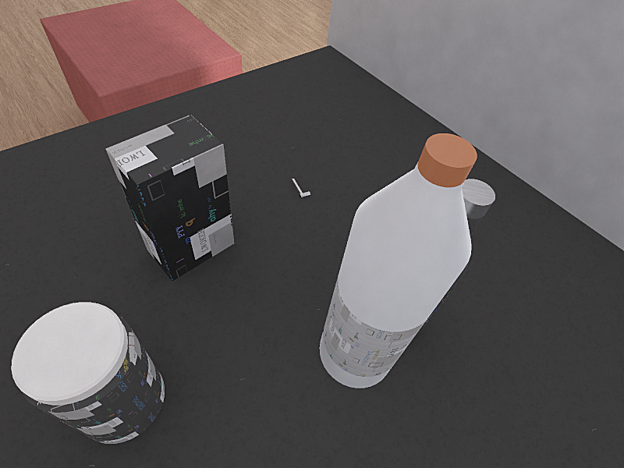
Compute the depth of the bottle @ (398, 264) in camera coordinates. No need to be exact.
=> The scene depth at the bottle @ (398, 264) is 0.26 meters.
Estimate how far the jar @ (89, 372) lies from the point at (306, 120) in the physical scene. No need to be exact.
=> The segment joining the point at (306, 120) and the jar @ (89, 372) has a length of 0.57 meters.
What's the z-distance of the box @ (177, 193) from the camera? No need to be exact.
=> The box @ (177, 193) appears at a camera distance of 0.41 meters.
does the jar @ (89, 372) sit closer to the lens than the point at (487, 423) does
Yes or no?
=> Yes.
